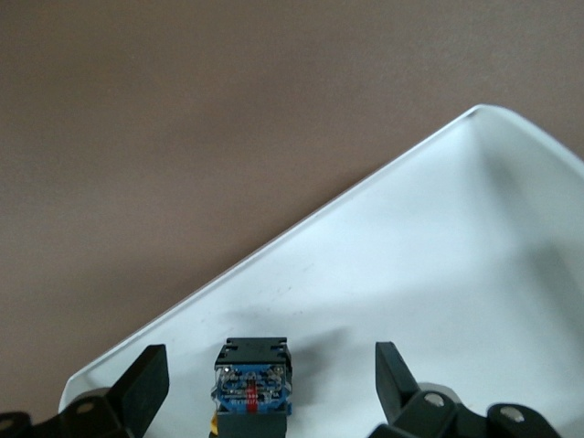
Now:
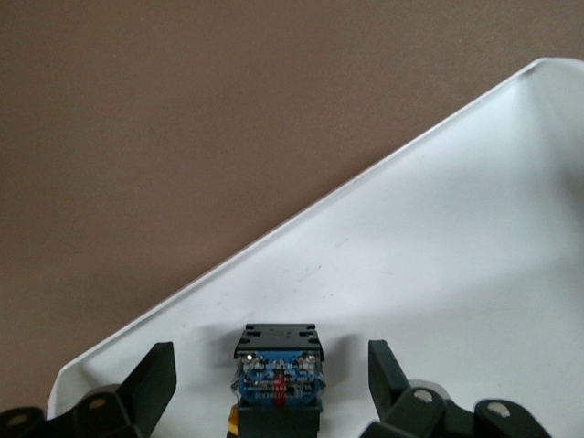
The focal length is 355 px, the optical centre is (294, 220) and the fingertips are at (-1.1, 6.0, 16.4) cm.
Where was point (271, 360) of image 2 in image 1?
[244, 372]
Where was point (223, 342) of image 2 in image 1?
[206, 354]
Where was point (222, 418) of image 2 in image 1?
[208, 420]
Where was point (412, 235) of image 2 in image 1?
[370, 259]
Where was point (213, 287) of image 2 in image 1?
[198, 306]
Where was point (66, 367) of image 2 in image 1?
[73, 377]
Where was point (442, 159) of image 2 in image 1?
[396, 192]
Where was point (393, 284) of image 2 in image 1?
[354, 303]
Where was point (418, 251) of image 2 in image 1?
[375, 273]
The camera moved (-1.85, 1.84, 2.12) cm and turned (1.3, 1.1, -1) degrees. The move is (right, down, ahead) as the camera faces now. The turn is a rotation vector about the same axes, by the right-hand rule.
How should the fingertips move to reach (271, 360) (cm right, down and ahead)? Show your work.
Match in image 1: (244, 372)
Lens distortion: small
With the camera's turn undone = (244, 372) rotated by (-1.3, -1.1, 1) degrees = (234, 381)
Disparity in x = 234 − 271 = -37 px
Pixels from centre = 234 − 294 = -60 px
Depth = (focal length × move right − pixels from centre × move ahead) ÷ disparity = (355 × (-1.85) − (-60) × 2.12) ÷ (-37) = (-656.75 − (-127.2)) ÷ (-37) = -529.55 ÷ (-37) = 14.3 cm
Right of the camera = (x − centre x) × depth ÷ focal length = (271 − 294) × 14.3 ÷ 355 = -0.9 cm
Down from the camera = (y − centre y) × depth ÷ focal length = (360 − 220) × 14.3 ÷ 355 = 5.6 cm
Offset = (right, down, depth) − fingertips = (-0.9, 5.6, 14.3) − (-1.1, 6.0, 16.4) = (0.2, -0.4, -2.1) cm
Between the fingers? yes
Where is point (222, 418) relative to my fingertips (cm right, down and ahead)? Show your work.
Match in image 1: (208, 420)
Lens distortion: small
With the camera's turn undone = (208, 420) rotated by (-1.3, -1.1, 1) degrees = (196, 430)
Disparity in x = 196 − 222 = -26 px
Pixels from centre = 196 − 294 = -98 px
Depth = (focal length × move right − pixels from centre × move ahead) ÷ disparity = (355 × (-1.85) − (-98) × 2.12) ÷ (-26) = (-656.75 − (-207.76)) ÷ (-26) = -448.99 ÷ (-26) = 17.3 cm
Right of the camera = (x − centre x) × depth ÷ focal length = (222 − 294) × 17.3 ÷ 355 = -3.5 cm
Down from the camera = (y − centre y) × depth ÷ focal length = (418 − 220) × 17.3 ÷ 355 = 9.6 cm
Offset = (right, down, depth) − fingertips = (-3.5, 9.6, 17.3) − (-1.1, 6.0, 16.4) = (-2.4, 3.6, 0.9) cm
Between the fingers? no
